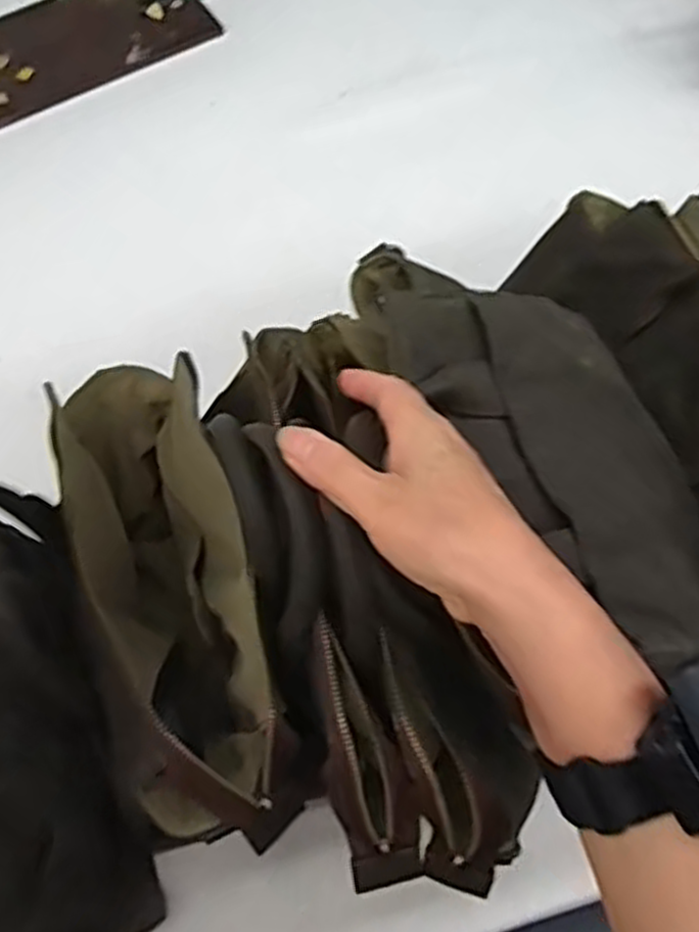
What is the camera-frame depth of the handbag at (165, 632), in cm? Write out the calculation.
Opposite edges: (104, 368), (257, 852)
Real span across the view ≈ 31.7 cm
Apparent span = √((257 − 104)² + (852 − 368)²) = 508 px
Focal length ≈ 800 px
Depth = focal length × real span / apparent span = 800 × 31.7 / 508 = 49.9 cm
